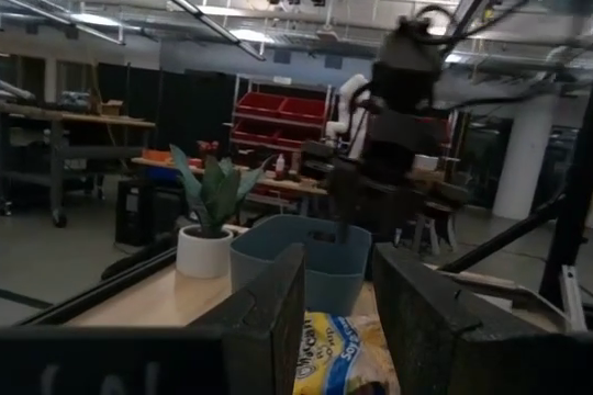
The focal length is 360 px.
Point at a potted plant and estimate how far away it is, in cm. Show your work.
Pixel: (215, 195)
Opposite edges: (203, 278), (219, 160)
Apparent span = √((219 − 203)² + (278 − 160)²) = 119 px
Real span ≈ 21.6 cm
Distance from the camera = focal length × real span ÷ apparent span = 360 × 21.6 ÷ 119 = 65.3 cm
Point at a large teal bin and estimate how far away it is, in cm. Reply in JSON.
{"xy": [335, 259], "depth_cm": 67.3}
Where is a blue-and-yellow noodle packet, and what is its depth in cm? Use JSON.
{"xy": [345, 363], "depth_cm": 31.1}
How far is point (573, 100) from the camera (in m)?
4.532
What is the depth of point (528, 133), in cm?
456.6
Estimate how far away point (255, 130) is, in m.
4.182
